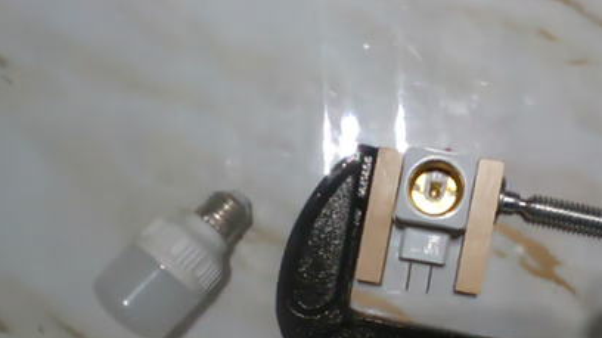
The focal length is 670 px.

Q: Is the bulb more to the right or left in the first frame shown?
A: left
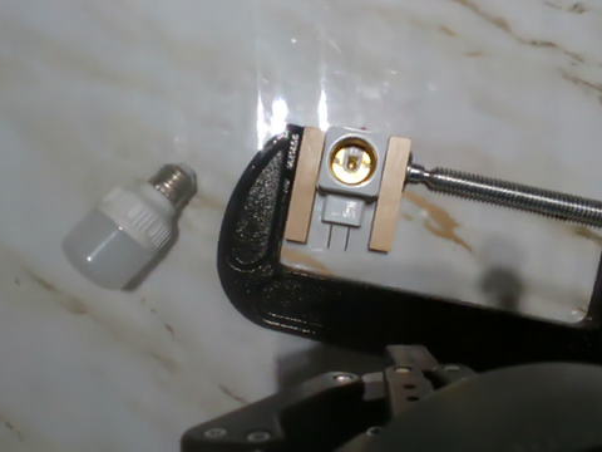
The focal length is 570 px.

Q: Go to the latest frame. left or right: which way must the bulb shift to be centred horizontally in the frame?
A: right
